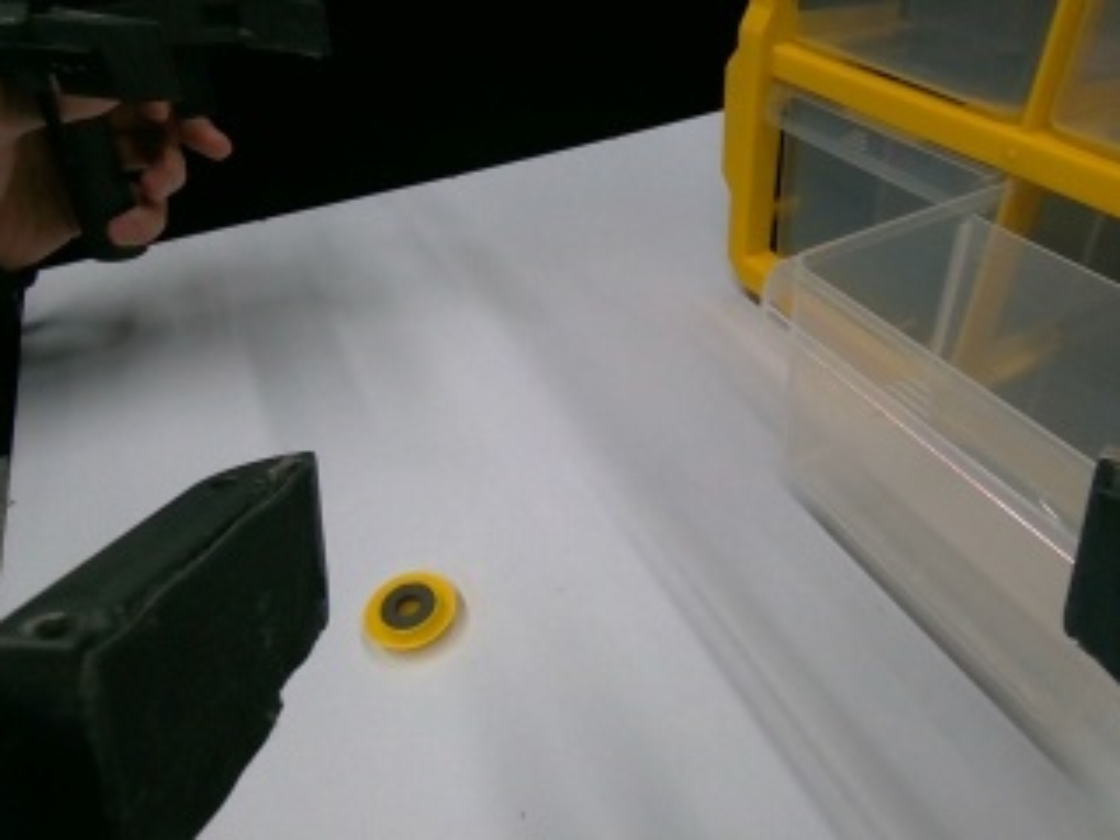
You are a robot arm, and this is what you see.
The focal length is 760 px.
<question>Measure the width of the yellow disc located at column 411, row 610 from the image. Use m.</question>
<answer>0.027</answer>
